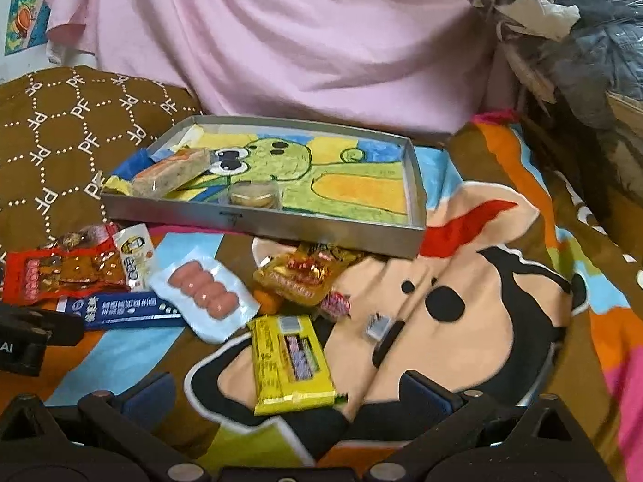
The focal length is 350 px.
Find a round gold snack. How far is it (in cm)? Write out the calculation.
Pixel: (254, 196)
Endpoints: (228, 195), (281, 195)
Span in the image = 281 - 228 = 53 px
Actual span ≈ 5.4 cm
Distance from the camera = focal length * actual span / span in the image = 350 * 5.4 / 53 = 35.7 cm
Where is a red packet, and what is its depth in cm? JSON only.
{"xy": [62, 272], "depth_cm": 28.0}
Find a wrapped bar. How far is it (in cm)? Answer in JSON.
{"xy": [173, 173], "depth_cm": 35.0}
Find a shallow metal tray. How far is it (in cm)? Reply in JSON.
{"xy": [415, 189], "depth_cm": 36.7}
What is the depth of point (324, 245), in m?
0.33
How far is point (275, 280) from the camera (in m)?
0.28
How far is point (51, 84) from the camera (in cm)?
36.8
